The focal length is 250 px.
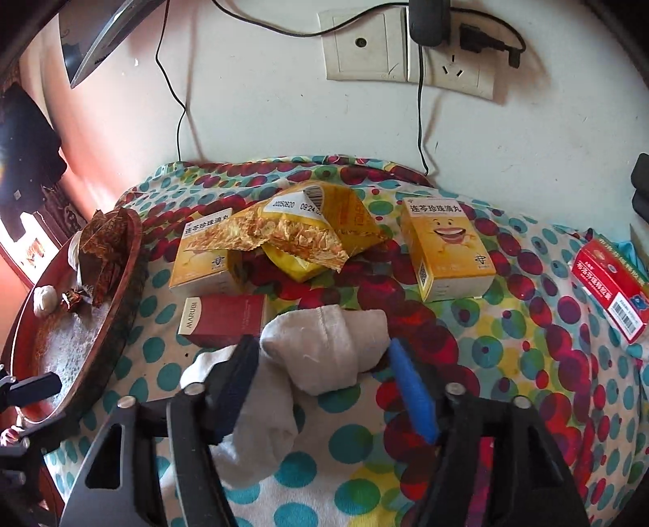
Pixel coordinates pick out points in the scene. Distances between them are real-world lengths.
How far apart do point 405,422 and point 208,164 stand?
0.439 metres

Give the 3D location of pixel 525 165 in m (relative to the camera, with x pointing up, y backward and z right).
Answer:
(0.117, -0.180, 0.215)

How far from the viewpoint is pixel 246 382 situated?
0.095 metres

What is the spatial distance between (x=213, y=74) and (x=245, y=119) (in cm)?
9.1

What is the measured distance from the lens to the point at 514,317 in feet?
0.480

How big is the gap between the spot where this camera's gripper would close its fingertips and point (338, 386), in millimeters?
25

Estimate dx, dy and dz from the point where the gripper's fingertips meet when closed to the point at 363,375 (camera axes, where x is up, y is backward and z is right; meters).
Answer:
(-0.023, -0.009, 0.022)

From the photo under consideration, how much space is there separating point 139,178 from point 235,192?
486 millimetres

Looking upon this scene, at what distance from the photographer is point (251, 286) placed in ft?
0.639

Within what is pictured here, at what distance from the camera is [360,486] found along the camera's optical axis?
9.9cm

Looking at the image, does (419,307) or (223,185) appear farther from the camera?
(223,185)

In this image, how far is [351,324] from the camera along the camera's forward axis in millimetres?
131

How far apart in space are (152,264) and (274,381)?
211mm

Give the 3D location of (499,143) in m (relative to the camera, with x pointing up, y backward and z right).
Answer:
(0.135, -0.182, 0.179)

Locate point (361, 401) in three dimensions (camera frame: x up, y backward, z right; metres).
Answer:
(-0.073, -0.130, 0.022)

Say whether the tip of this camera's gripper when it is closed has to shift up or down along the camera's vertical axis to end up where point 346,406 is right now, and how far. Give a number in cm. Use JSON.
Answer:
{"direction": "down", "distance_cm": 3.9}

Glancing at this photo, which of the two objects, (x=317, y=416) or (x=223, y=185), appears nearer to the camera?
(x=317, y=416)

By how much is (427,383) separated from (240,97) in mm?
363

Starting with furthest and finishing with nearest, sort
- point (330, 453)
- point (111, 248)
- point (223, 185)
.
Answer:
point (223, 185)
point (111, 248)
point (330, 453)

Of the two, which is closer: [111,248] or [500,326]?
[500,326]

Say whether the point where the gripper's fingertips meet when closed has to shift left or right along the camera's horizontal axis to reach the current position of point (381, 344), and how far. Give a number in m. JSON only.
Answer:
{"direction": "right", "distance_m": 0.030}

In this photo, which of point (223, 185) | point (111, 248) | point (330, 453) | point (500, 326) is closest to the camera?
point (330, 453)

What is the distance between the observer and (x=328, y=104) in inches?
9.18

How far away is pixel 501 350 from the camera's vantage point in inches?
5.29

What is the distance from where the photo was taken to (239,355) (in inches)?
3.73

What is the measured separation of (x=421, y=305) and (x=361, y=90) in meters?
0.221

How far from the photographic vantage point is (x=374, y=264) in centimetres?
19.2
